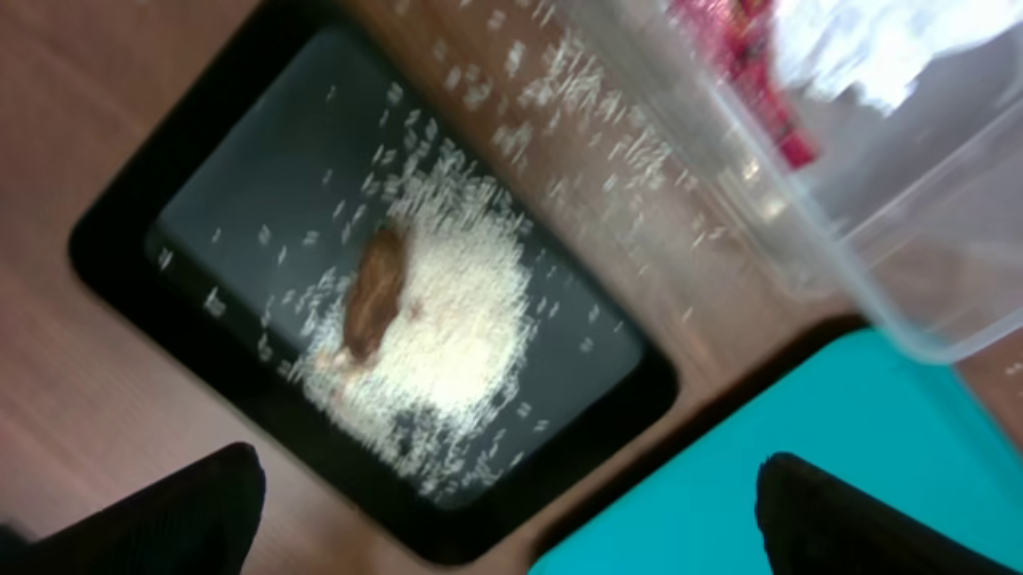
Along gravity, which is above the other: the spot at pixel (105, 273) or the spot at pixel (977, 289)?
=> spot at pixel (977, 289)
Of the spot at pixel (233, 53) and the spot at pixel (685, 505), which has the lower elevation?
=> spot at pixel (685, 505)
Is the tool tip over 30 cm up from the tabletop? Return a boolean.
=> False.
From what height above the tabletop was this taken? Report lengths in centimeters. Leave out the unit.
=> 28
